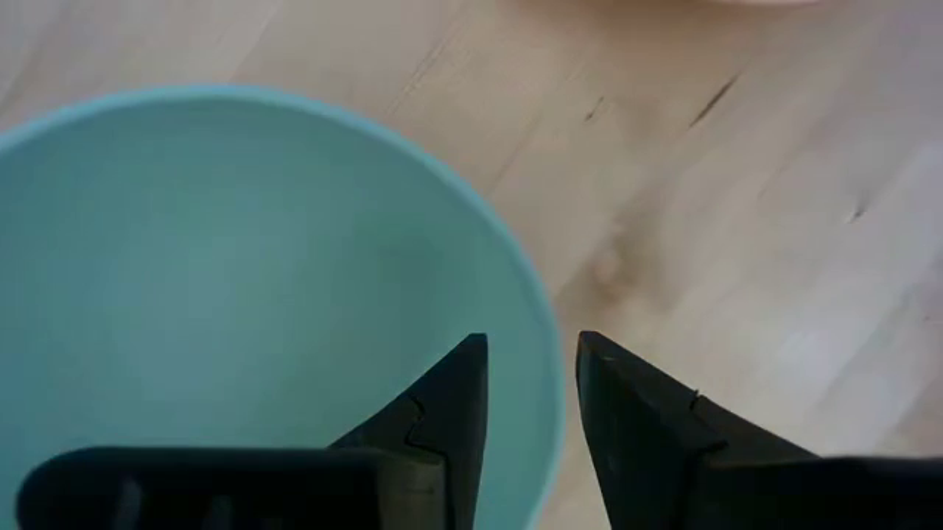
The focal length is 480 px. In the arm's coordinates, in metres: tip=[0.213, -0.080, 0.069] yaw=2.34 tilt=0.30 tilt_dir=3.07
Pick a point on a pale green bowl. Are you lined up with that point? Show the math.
Pale green bowl: at (257, 259)
Going straight down, the gripper lands at: (463, 294)
Error right in the image ≈ -0.071 m
Error up in the image ≈ 0.014 m
Image right, in the arm's axes = (cos(yaw), sin(yaw)) = (cos(2.34), sin(2.34)) = (-0.696, 0.718)
Image up, in the arm's axes = (-sin(yaw), cos(yaw)) = (-0.718, -0.696)
Move = error right * image right + error up * image up = -0.071 * (-0.696, 0.718) + 0.014 * (-0.718, -0.696) = (0.039, -0.061) m
Goal = tip + move = (0.213, -0.080) + (0.039, -0.061) = (0.252, -0.141) m
Length of the move = sqrt(0.039^2 + (-0.061)^2) = 0.072 m
Lined up (within 0.02 m)? 0.072 >= 0.02, so no
